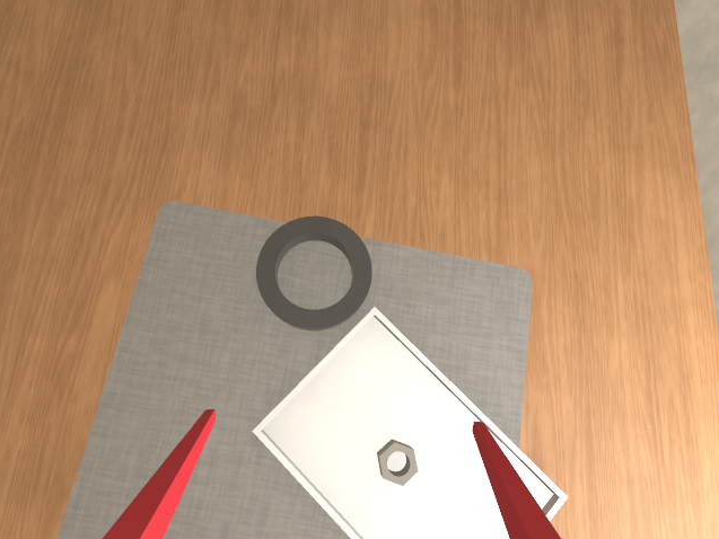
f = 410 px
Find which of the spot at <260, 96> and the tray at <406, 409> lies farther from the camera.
The spot at <260, 96>.

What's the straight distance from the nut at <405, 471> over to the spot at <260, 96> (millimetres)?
418 millimeters.

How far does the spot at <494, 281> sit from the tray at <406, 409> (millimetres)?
161 millimeters.

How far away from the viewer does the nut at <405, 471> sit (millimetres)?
373 millimeters.

